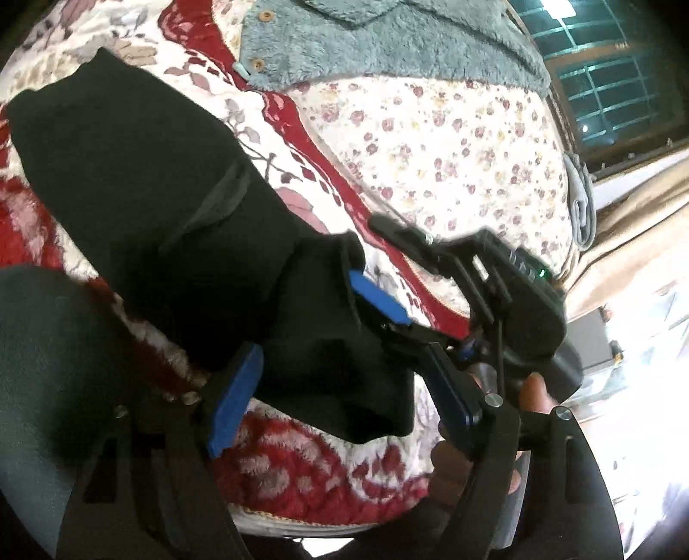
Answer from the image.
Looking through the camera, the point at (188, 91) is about 19.3 cm away.
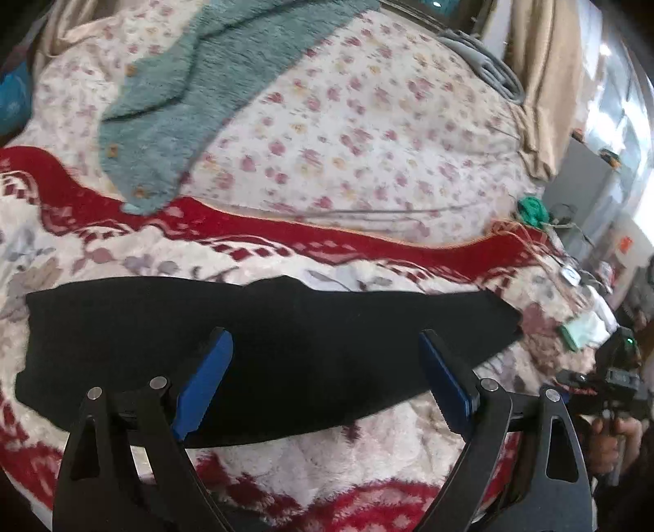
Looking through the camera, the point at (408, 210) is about 49.6 cm away.
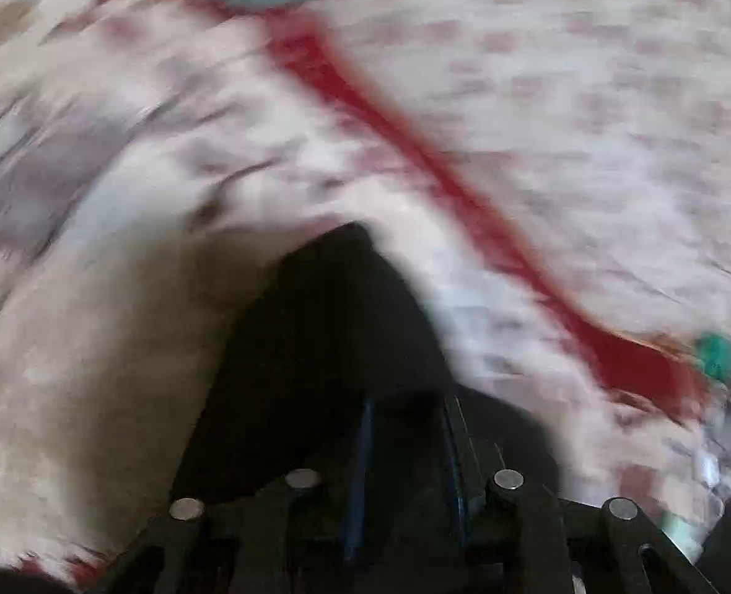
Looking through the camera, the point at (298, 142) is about 21.2 cm away.
